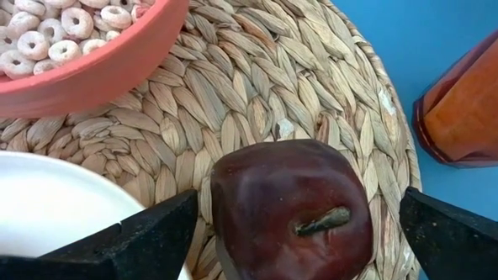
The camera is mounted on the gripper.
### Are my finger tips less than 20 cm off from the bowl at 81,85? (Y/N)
Y

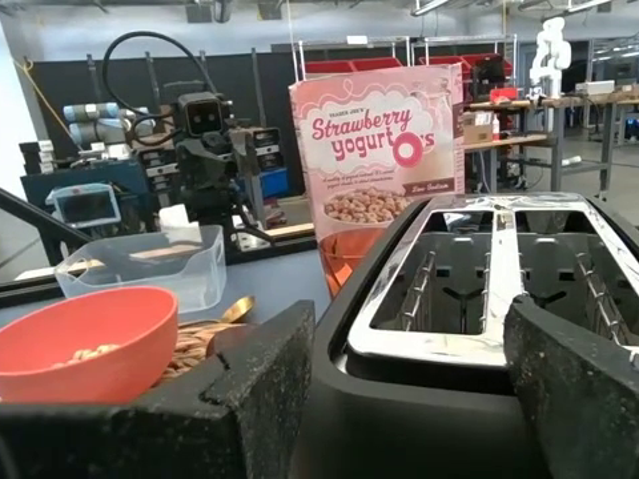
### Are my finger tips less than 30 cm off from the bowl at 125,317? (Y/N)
N

